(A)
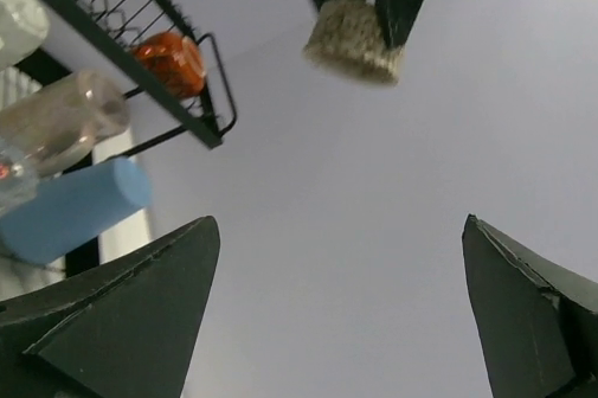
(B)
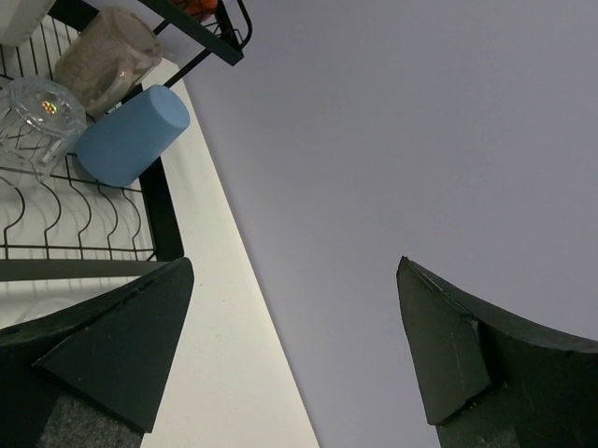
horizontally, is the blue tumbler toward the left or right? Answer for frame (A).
Left.
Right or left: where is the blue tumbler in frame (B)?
Left.
